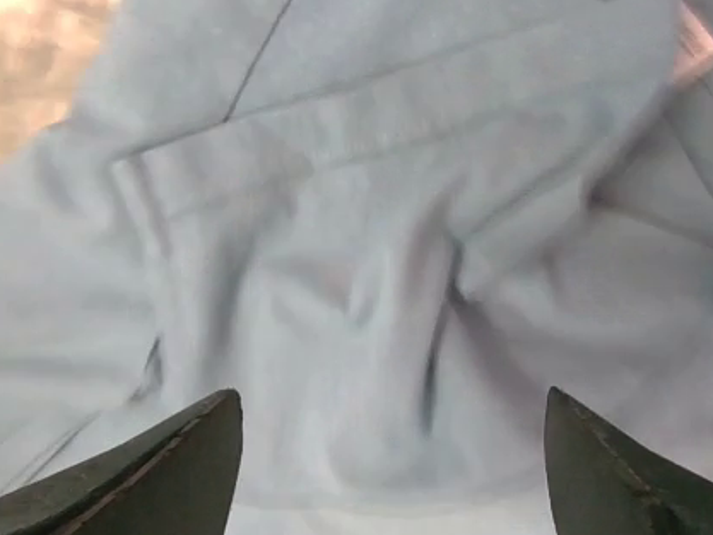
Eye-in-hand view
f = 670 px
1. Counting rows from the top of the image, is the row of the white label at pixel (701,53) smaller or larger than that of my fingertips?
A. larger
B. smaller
B
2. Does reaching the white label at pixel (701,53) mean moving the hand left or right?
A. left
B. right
B
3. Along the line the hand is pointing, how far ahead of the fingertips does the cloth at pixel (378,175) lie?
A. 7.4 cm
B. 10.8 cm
B
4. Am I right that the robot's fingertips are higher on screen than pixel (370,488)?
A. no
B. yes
B
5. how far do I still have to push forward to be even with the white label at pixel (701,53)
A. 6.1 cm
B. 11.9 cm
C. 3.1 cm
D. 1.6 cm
B
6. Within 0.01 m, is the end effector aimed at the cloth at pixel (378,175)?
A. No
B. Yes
A
